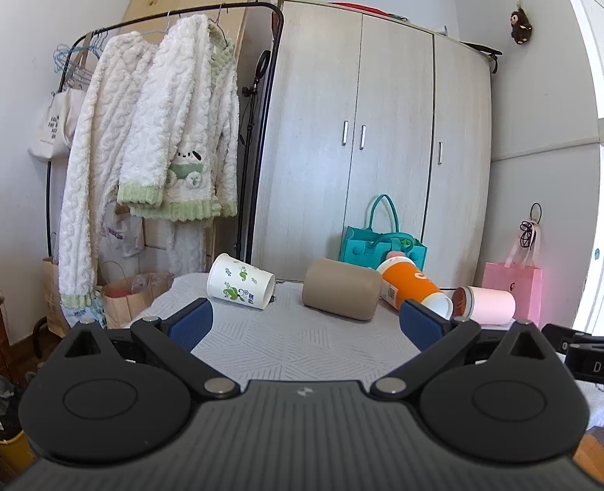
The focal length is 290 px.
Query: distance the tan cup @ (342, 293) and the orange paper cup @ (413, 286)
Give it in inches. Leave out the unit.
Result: 4.4
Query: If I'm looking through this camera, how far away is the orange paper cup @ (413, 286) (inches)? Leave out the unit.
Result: 16.0
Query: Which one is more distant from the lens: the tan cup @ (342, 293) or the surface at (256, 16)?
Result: surface at (256, 16)
